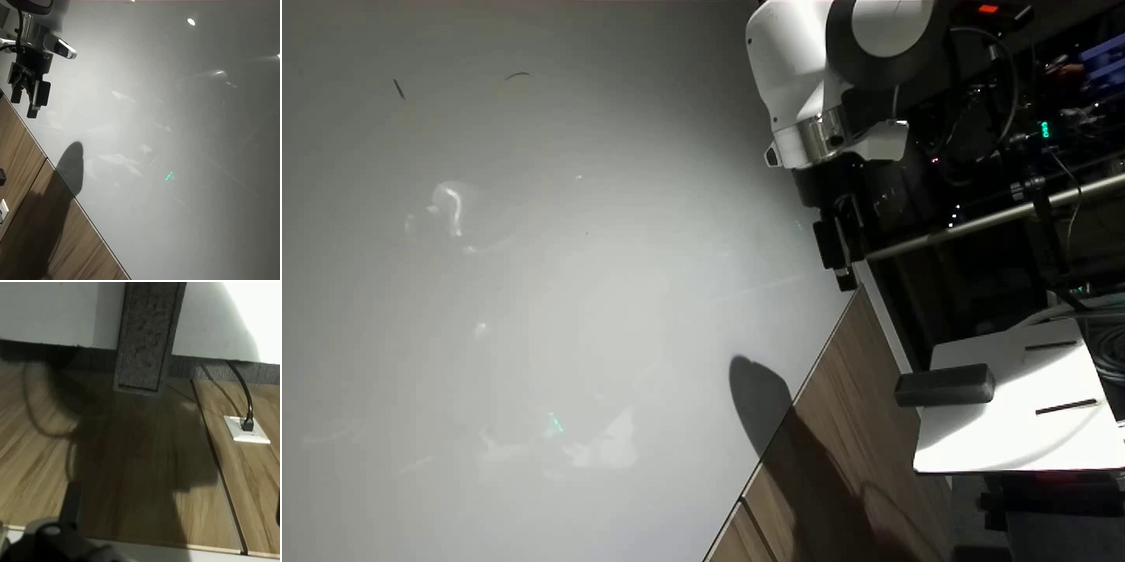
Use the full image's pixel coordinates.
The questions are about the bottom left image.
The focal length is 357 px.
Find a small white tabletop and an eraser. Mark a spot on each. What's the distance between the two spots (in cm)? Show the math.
Small white tabletop: pixel (57, 316), depth ≈ 34.4 cm
Eraser: pixel (149, 335), depth ≈ 32.3 cm
Offset in the image plane ≈ 9.1 cm
Depth offset = 34.4 - 32.3 = 2.1 cm
Total distance = √(offset in the image plane² + depth offset²) = √(9.1² + 2.1²) = 9.3 cm
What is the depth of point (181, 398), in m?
1.087
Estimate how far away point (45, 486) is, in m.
0.633
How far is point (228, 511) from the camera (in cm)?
59.0
